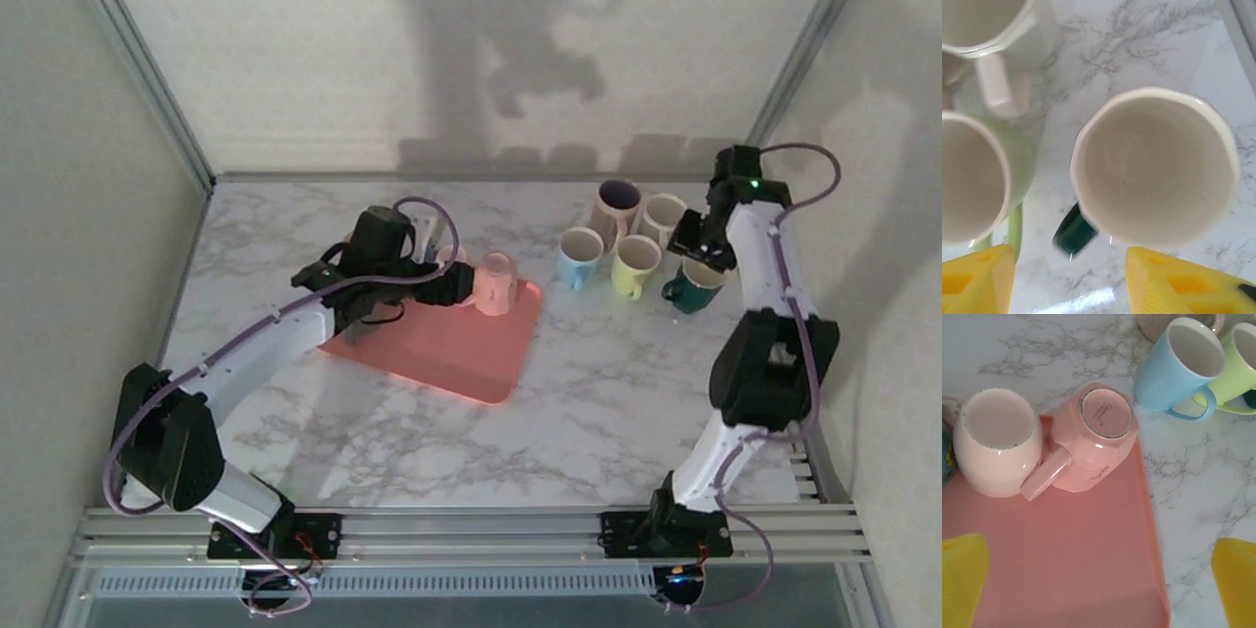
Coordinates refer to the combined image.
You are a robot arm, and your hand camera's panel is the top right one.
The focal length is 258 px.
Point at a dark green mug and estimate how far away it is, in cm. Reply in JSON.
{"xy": [1157, 167], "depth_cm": 22.8}
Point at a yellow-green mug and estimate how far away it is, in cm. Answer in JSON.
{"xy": [948, 176], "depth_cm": 19.8}
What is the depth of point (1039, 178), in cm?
25.2
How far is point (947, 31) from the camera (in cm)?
14.6
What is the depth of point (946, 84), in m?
0.23
